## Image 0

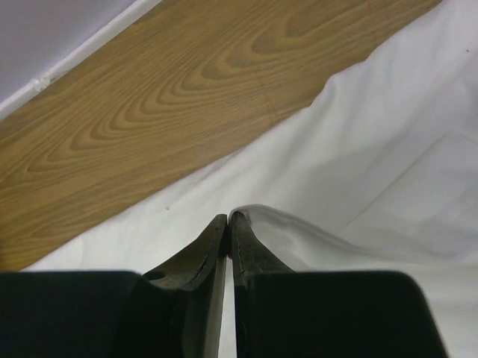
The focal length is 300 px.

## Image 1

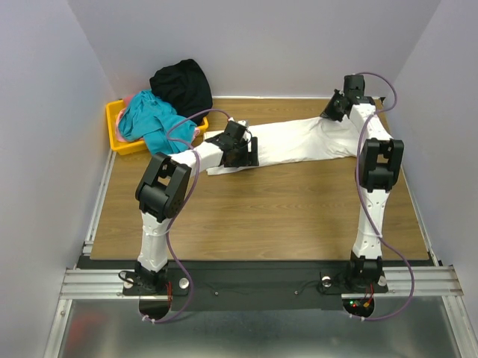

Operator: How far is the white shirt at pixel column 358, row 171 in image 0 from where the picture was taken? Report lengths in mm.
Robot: 171 millimeters.
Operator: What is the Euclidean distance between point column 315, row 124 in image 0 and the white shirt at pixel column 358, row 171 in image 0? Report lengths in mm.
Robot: 37 millimeters.
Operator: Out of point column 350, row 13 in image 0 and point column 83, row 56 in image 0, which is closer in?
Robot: Point column 350, row 13 in image 0.
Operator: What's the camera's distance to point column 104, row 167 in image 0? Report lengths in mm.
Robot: 277 millimeters.
